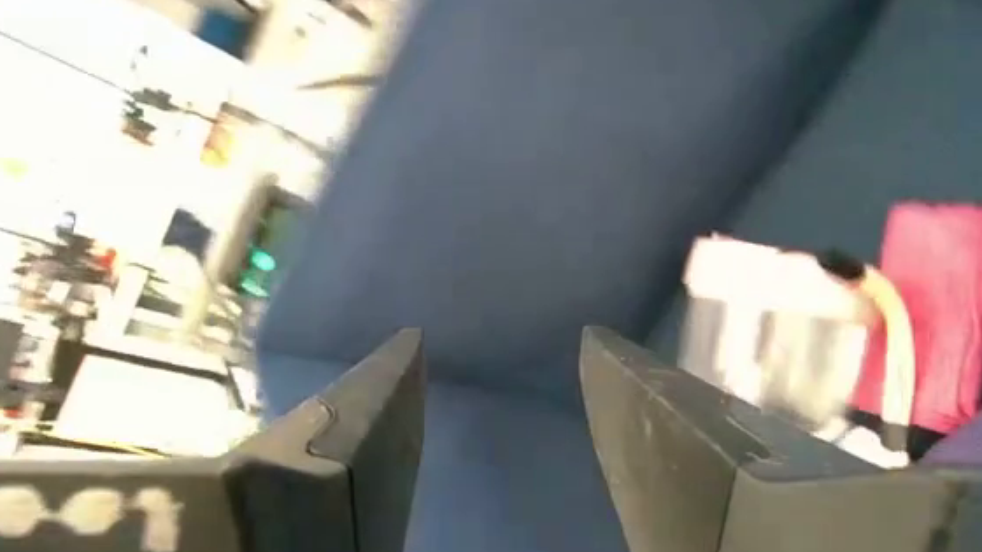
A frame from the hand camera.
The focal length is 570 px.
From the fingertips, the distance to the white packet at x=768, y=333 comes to 23.0cm.
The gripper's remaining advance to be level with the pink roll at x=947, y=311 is 13.9cm.
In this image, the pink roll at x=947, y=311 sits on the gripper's right.
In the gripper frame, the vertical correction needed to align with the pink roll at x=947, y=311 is 5.8cm down.
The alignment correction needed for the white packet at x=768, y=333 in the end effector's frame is 14.7cm to the right and 8.0cm down.
